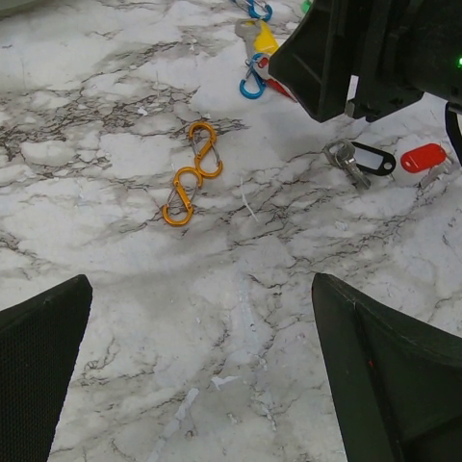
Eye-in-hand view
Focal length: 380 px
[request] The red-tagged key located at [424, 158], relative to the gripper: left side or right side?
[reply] Right.
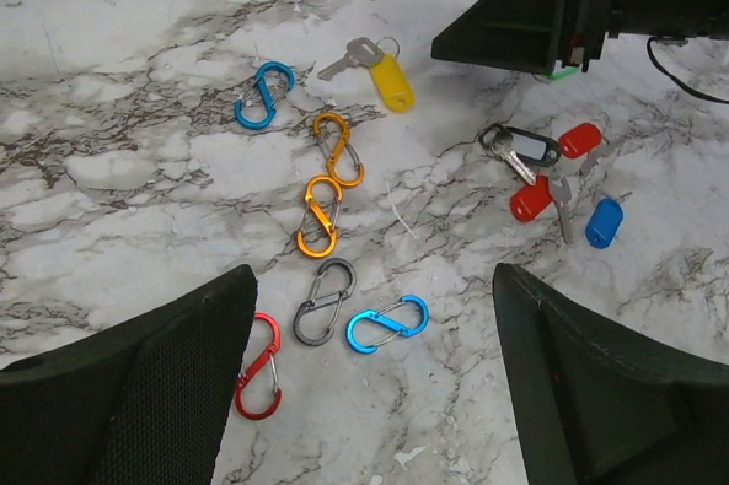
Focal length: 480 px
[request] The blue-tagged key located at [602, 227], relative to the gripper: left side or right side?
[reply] Right.
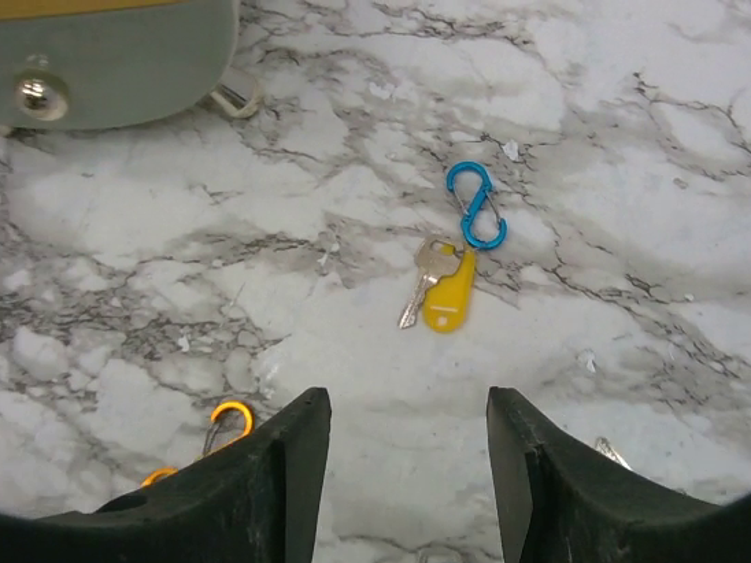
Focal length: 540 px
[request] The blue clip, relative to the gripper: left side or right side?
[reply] Right.
